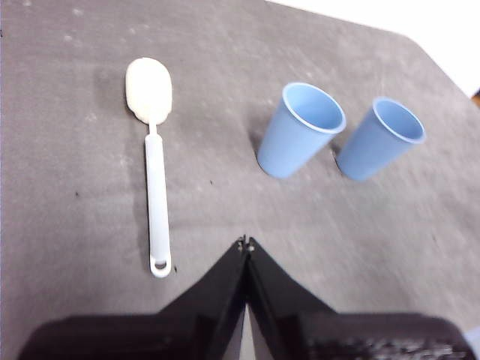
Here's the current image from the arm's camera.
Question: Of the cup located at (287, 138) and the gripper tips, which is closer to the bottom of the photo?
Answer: the gripper tips

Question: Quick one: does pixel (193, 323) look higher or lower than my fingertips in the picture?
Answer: lower

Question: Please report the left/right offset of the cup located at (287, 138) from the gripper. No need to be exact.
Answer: right: 49 mm

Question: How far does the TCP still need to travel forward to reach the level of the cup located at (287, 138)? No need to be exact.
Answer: 277 mm

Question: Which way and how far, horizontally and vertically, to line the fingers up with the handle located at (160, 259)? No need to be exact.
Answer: left: 81 mm and down: 112 mm

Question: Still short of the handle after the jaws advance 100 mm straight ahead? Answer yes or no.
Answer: yes

